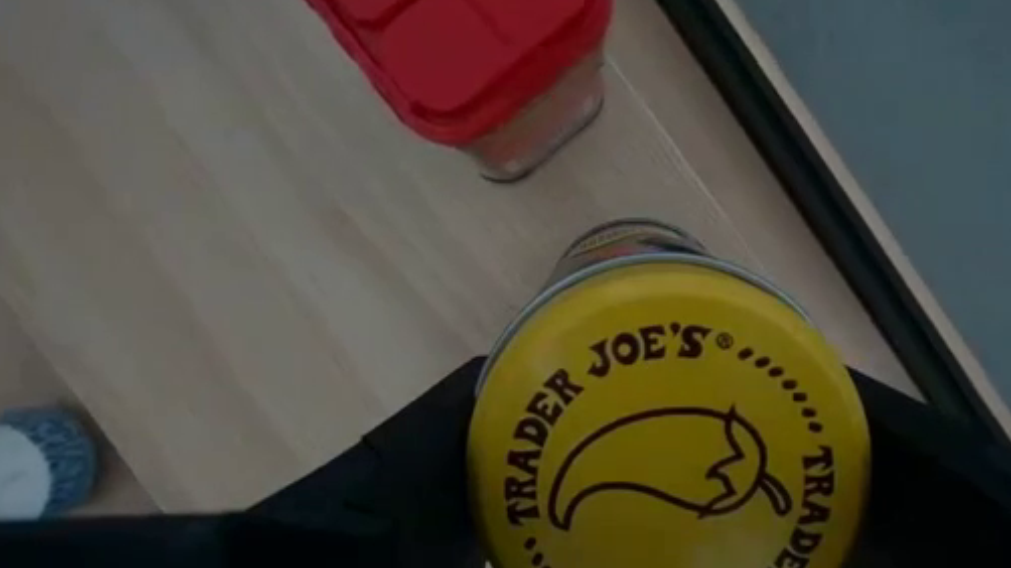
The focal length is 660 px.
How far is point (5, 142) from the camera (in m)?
0.205
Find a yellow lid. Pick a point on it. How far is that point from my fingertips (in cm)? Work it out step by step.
Where the fingertips would meet: at (654, 377), depth ~ 10.9 cm
Yellow lid: at (671, 442), depth ~ 7.3 cm
Ahead = object depth - fingertip depth = 7.3 - 10.9 = -3.6 cm
Right of the fingertips ~ -0.2 cm
Down from the fingertips ~ 0.1 cm
Straight-line distance = sqrt(ahead**2 + right**2 + down**2) = sqrt((-3.6)**2 + (-0.2)**2 + 0.1**2) = 3.6 cm
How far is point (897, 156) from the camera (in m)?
1.114
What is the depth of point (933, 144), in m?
1.115
